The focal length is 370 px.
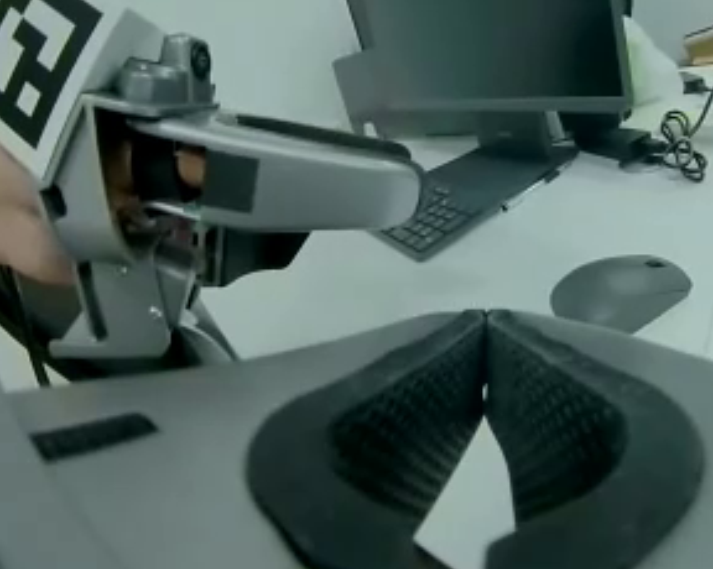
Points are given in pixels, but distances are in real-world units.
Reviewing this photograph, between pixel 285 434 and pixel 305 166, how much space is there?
85 mm

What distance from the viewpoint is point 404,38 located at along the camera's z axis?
0.540 m

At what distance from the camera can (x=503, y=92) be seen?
393 mm

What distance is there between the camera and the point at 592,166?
43.5 cm

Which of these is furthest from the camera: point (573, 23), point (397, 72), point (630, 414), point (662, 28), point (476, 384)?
point (662, 28)

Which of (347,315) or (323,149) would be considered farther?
(347,315)

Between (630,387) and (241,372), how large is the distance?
8.0 cm

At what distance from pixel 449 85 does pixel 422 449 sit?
0.528 metres

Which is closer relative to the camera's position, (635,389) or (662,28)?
(635,389)

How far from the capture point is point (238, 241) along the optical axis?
0.203 meters

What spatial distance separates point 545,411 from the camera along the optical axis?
0.084 meters

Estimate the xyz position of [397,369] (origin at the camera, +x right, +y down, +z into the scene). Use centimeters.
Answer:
(0.8, 1.9, 8.8)

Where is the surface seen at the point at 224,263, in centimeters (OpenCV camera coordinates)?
(-6.8, -0.8, 20.6)

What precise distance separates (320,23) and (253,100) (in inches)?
14.94

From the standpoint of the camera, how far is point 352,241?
52.0 cm

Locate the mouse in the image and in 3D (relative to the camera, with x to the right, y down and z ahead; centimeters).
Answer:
(617,293), at (18.2, 1.9, 23.6)

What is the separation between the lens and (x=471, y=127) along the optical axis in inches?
28.17

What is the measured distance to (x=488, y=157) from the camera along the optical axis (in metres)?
0.569
